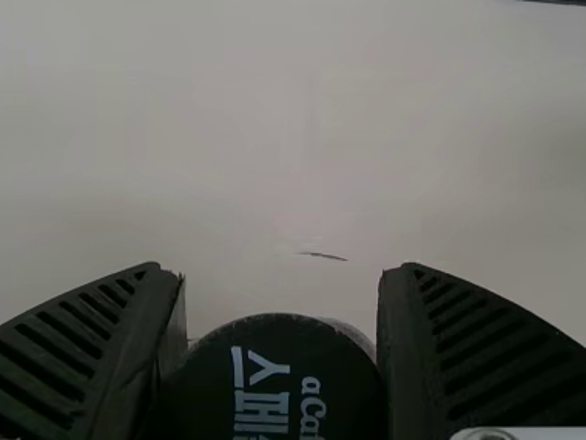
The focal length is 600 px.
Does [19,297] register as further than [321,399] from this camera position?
Yes

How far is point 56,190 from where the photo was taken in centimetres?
31.4

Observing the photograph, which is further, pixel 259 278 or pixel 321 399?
pixel 259 278

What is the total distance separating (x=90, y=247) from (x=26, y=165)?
5.9 cm

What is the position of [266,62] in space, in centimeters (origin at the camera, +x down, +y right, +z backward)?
(-9.4, -1.6, -36.2)

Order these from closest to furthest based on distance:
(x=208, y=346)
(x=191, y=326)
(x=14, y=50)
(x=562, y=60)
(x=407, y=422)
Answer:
(x=407, y=422), (x=208, y=346), (x=191, y=326), (x=14, y=50), (x=562, y=60)

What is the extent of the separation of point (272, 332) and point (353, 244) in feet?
0.698

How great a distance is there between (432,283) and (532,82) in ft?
0.983

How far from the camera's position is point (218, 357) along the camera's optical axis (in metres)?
0.100

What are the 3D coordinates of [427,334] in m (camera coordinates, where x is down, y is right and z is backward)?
(0.019, 0.023, -0.099)

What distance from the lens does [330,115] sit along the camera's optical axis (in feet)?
1.141

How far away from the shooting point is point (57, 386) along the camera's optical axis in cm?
9.0

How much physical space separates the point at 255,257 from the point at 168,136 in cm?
8.5

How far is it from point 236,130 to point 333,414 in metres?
0.258

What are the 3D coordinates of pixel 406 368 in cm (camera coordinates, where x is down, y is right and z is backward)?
(2.3, 1.8, -9.2)

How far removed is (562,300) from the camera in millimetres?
306

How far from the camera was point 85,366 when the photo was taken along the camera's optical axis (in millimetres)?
94

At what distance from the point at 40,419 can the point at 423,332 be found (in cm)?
5.9

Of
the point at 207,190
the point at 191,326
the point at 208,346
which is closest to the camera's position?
the point at 208,346

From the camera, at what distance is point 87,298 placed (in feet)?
0.366

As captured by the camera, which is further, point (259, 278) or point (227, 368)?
point (259, 278)

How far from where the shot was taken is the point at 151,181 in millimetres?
320

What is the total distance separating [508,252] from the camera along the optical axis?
0.316 metres
